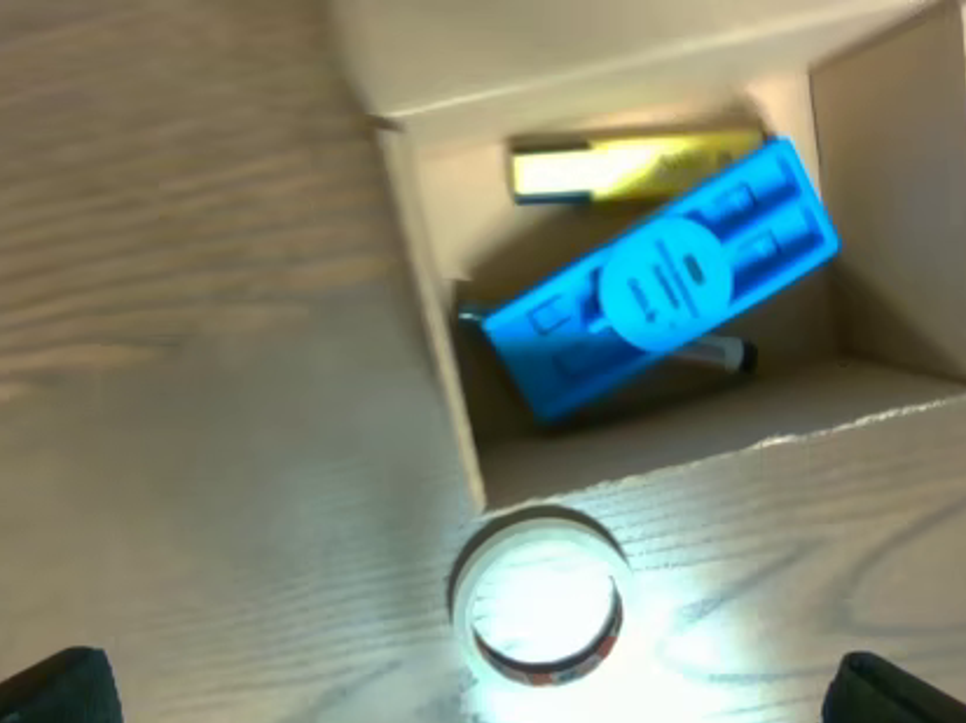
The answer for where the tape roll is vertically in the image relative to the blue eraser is down.
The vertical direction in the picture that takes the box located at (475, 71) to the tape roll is down.
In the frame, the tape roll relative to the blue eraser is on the left.
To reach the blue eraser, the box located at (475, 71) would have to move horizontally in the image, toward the right.
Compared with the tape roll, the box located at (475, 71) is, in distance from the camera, closer.
